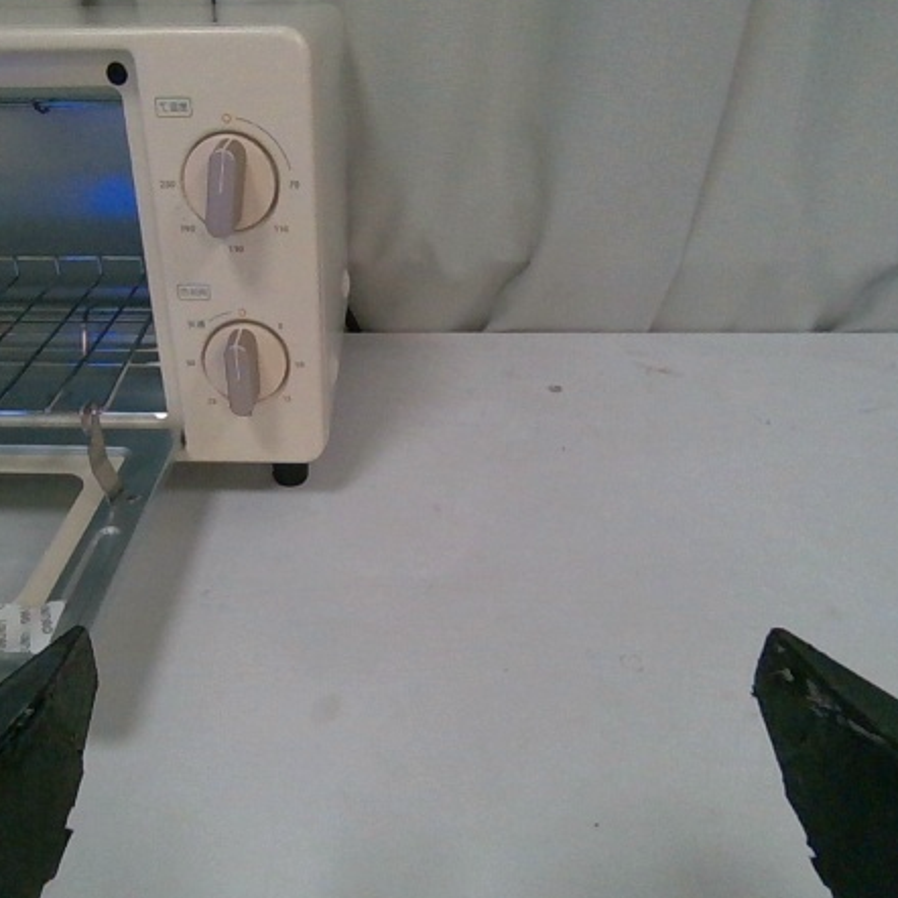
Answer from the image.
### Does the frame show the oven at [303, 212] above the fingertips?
Yes.

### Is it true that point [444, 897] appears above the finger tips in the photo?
No.

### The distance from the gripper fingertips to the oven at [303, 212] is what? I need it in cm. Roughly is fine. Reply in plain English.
Close to 24 cm.

